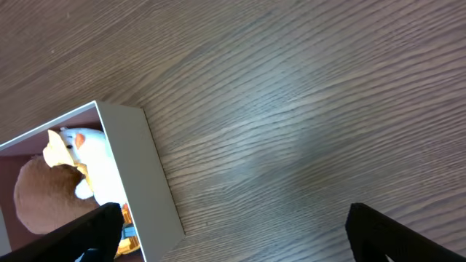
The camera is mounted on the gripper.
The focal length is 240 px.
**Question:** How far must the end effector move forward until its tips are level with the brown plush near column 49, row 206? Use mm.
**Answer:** 148 mm

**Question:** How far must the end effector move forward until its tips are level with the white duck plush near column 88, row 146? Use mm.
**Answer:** 184 mm

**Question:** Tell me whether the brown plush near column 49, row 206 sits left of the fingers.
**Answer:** yes

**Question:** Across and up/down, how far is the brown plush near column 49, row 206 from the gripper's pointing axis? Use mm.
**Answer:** left: 224 mm, down: 133 mm

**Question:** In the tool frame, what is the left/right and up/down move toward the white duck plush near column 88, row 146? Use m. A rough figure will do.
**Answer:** left: 0.18 m, down: 0.07 m

